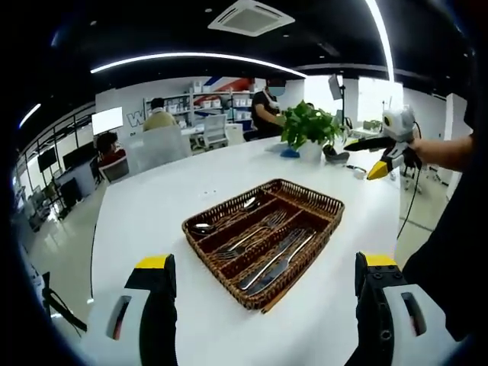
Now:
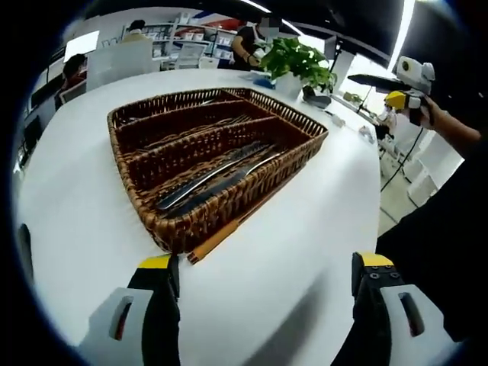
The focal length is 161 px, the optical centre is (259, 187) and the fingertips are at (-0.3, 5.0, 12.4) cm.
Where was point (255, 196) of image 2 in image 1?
[295, 273]
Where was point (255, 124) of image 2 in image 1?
[289, 222]
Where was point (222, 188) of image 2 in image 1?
[276, 275]
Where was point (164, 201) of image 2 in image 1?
[242, 284]
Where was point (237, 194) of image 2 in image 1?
[285, 276]
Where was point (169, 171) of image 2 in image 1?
[242, 266]
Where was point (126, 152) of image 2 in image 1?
[207, 252]
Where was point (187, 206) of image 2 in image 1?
[258, 286]
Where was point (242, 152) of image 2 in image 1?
[284, 244]
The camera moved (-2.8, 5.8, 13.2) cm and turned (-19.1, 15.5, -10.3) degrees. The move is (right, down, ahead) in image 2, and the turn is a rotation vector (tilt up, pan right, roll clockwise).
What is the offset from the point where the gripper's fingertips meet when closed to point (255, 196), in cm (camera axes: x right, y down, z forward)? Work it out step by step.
Same point in image 1: (295, 273)
Lens distortion: too large to triangulate
Estimated depth ≈ 17.1 cm
Right of the camera = (x − centre x) × depth ÷ focal length = (255 − 259) × 17.1 ÷ 161 = -0.4 cm
Down from the camera = (y − centre y) × depth ÷ focal length = (196 − 187) × 17.1 ÷ 161 = 1.0 cm
Offset = (right, down, depth) − fingertips = (-0.4, 1.0, 17.1) − (-0.3, 5.0, 12.4) = (-0.1, -4.0, 4.7) cm
Is that point where the fingertips would close? no
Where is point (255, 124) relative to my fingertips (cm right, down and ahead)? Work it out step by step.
Same point in image 1: (289, 222)
Lens distortion: too large to triangulate
Estimated depth ≈ 23.9 cm
Right of the camera ≈ -0.6 cm
Down from the camera ≈ -9.9 cm
Offset = (right, down, depth) − fingertips = (-0.6, -9.9, 23.9) − (-0.3, 5.0, 12.4) = (-0.3, -14.9, 11.5) cm
Is that point where the fingertips would close? no
